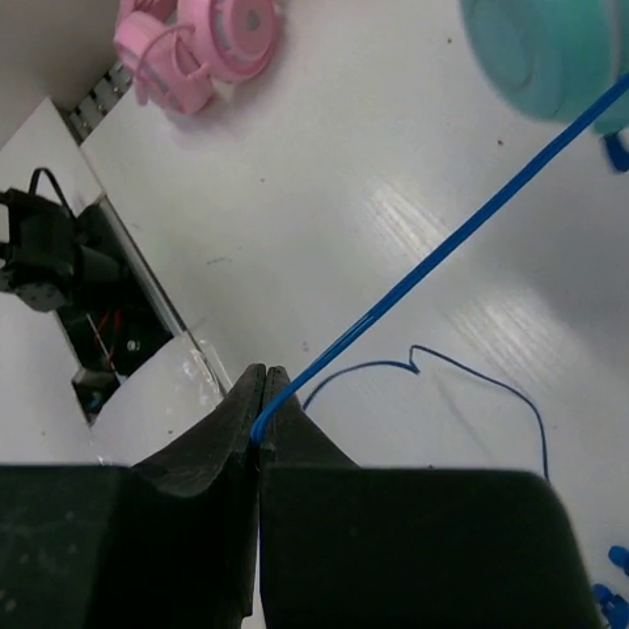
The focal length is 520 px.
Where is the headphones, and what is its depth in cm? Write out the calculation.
Location: (220, 39)
Endpoints: (119, 57), (271, 57)
Apparent size = 271 − 119 = 152 px
Real size ≈ 14.3 cm
Distance = focal length × real size ÷ apparent size = 520 × 14.3 ÷ 152 = 48.9 cm
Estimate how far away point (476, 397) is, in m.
0.368
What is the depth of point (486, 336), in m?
0.374
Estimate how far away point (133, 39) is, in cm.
45.7
